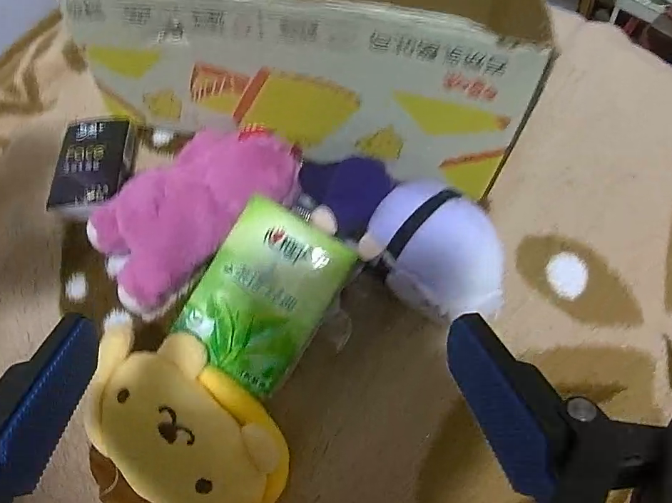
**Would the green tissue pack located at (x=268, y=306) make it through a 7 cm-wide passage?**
Yes.

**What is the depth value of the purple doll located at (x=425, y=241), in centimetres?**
16.6 cm.

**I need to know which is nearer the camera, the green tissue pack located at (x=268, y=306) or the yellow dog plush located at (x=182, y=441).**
The yellow dog plush is closer to the camera.

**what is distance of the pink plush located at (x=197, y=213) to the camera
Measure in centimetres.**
Roughly 20.7 cm.

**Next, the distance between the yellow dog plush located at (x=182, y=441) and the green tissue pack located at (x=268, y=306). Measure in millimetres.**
Roughly 65 mm.

